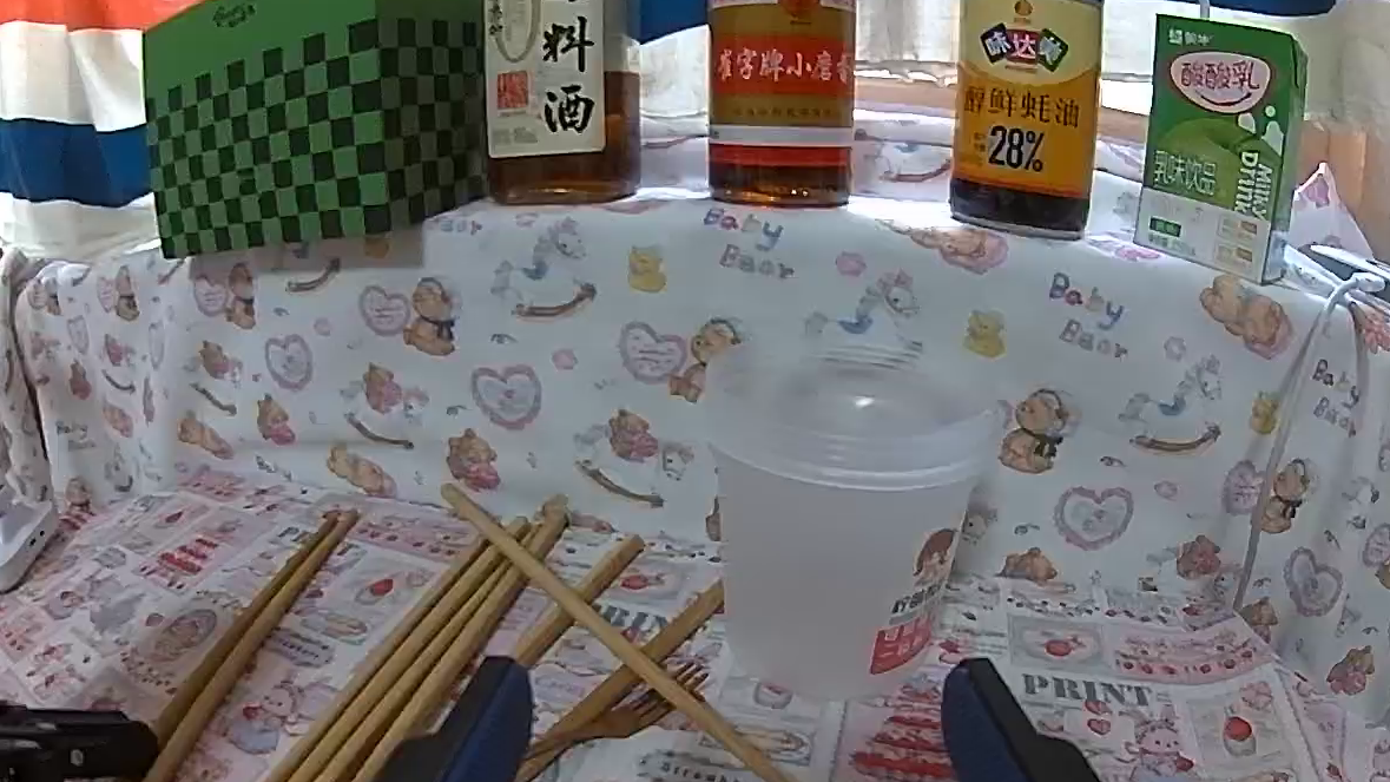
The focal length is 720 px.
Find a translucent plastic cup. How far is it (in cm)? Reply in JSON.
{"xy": [850, 457], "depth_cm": 18.9}
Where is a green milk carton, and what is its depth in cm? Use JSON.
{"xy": [1230, 84], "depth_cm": 20.7}
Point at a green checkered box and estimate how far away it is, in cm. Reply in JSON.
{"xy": [314, 100], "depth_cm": 23.3}
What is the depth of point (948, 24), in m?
0.252
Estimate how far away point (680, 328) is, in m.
0.280
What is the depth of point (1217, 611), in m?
0.269
